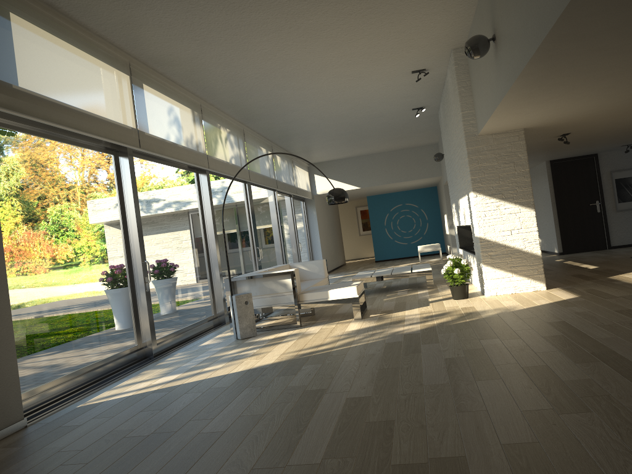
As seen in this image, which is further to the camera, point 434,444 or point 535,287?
point 535,287

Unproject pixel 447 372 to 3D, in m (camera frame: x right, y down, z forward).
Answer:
(0.84, 0.90, 3.47)

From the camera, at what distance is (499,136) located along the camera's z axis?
21.7 feet

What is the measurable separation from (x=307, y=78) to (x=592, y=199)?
714cm

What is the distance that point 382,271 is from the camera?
29.2ft

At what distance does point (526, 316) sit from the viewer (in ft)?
16.5

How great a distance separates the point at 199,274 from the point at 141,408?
3427 millimetres

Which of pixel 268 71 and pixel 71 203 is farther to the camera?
pixel 268 71

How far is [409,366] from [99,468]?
2.04 metres

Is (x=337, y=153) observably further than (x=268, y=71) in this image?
Yes

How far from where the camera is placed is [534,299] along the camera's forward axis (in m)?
5.92

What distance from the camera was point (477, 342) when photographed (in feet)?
13.8

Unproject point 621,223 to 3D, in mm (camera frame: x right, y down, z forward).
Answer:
(6143, -125, 10993)

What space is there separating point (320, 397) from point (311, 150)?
988cm

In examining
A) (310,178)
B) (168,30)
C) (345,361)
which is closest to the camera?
(345,361)

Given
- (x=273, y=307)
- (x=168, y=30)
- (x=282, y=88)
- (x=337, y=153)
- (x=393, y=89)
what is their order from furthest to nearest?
(x=337, y=153) > (x=393, y=89) > (x=282, y=88) > (x=273, y=307) > (x=168, y=30)

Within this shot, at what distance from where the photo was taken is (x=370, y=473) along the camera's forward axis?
2154mm

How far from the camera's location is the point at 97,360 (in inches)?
186

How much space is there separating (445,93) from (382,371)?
579cm

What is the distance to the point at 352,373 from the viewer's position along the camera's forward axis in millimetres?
3760

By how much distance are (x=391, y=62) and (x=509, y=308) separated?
11.0ft

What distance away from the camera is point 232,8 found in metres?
4.80

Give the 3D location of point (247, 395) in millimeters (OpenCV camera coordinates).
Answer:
(-448, 1077, 3566)
